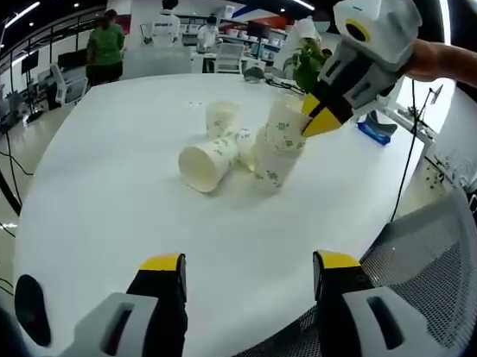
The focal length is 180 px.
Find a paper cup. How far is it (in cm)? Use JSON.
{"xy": [204, 165], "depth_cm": 25.6}
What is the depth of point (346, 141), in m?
0.547
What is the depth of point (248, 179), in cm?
31.9
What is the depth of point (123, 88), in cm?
64.1
